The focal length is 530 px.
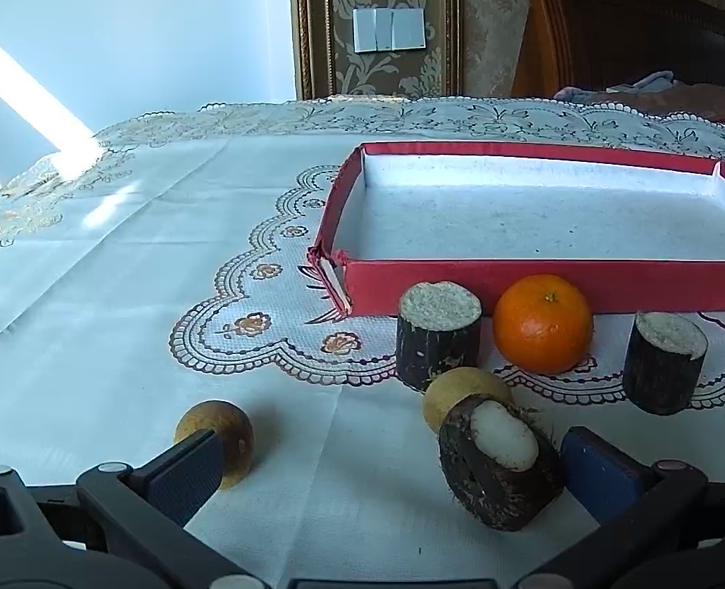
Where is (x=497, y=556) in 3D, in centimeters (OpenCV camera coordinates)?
(4.0, 7.8, 14.0)

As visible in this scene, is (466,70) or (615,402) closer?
(615,402)

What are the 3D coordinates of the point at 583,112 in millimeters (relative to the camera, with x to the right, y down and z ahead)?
(292, -247, 634)

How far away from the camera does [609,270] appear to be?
222 mm

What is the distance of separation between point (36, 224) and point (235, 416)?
34.1 centimetres

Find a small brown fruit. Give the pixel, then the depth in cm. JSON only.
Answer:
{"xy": [234, 430], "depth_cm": 16.7}

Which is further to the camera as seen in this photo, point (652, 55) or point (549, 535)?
point (652, 55)

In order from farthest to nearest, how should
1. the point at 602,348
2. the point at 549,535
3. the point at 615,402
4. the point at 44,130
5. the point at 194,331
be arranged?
the point at 44,130
the point at 194,331
the point at 602,348
the point at 615,402
the point at 549,535

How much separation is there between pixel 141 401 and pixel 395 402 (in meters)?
0.106

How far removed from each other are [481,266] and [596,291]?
0.060 metres

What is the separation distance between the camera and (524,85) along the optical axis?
48.88 inches

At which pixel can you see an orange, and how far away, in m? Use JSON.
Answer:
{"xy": [543, 321], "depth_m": 0.197}

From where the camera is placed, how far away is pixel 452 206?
1.188 ft

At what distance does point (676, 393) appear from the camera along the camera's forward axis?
177 mm

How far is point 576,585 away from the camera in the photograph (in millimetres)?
58

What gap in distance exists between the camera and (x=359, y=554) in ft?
0.472

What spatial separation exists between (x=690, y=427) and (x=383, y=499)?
125 millimetres

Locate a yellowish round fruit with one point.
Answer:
(462, 392)

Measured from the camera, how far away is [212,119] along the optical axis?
68.1 cm

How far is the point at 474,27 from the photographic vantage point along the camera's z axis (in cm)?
114.4

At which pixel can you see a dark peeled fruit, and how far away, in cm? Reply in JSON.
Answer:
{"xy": [497, 462], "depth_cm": 13.3}
